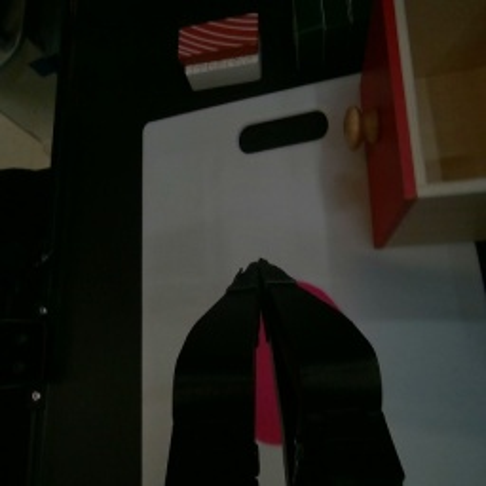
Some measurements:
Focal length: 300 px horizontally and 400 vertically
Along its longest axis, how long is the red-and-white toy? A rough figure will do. around 7 cm
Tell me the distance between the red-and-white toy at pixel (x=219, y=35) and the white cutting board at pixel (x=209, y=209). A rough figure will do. That's roughly 11 cm.
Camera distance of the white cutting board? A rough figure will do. Somewhere near 26 cm.
